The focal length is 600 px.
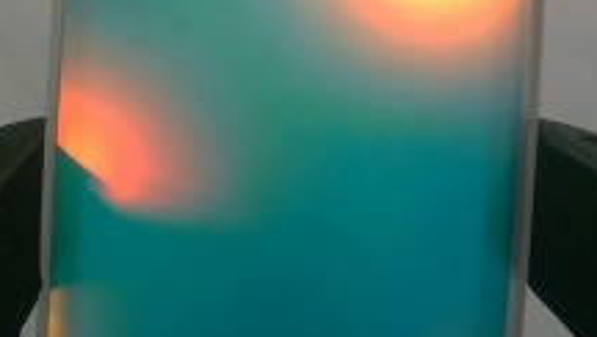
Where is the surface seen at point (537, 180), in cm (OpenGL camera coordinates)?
(3.2, -0.1, -8.7)

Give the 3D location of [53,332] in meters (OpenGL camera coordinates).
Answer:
(-0.034, -0.023, -0.081)

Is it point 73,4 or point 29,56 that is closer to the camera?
point 73,4

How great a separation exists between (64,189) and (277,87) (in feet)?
0.105

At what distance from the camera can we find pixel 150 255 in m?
0.080

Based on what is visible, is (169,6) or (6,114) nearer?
(169,6)

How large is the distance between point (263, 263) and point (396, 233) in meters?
0.018

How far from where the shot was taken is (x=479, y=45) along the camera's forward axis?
83 millimetres

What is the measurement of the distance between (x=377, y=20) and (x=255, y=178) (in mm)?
26

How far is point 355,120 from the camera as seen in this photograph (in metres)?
0.080

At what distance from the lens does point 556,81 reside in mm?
235

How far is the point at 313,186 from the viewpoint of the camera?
0.080m

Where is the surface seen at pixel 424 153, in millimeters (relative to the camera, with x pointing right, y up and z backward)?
(16, 2, -81)

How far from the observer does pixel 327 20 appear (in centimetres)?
7.8

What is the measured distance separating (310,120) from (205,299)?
2.8 cm

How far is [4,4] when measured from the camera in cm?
27.6

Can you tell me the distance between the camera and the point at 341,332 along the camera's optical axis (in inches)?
3.25

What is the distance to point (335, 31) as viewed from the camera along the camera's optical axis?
7.9 centimetres

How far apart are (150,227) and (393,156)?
0.033 metres

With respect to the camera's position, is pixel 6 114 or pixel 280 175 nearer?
pixel 280 175

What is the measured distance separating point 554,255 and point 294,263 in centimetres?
3.5
